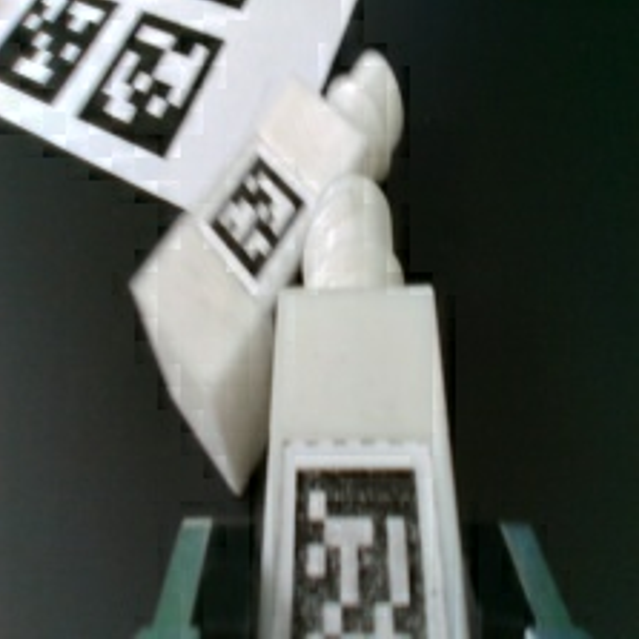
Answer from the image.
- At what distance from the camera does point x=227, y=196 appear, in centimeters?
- 12.7 centimetres
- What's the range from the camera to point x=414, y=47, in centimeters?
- 19.8 centimetres
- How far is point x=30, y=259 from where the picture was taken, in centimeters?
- 16.9 centimetres
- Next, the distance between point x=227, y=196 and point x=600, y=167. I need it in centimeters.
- 13.3 centimetres
